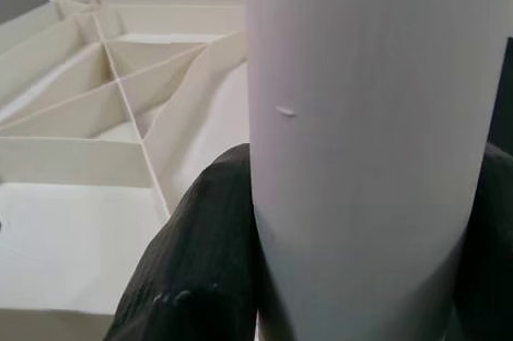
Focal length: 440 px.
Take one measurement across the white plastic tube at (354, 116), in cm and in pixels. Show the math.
Real size ~ 3.3 cm
Edge pixels: (251, 116), (489, 116)
Size in pixels = 489 - 251 = 238 px
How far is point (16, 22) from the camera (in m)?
0.452
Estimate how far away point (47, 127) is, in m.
0.283
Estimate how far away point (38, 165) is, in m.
0.256
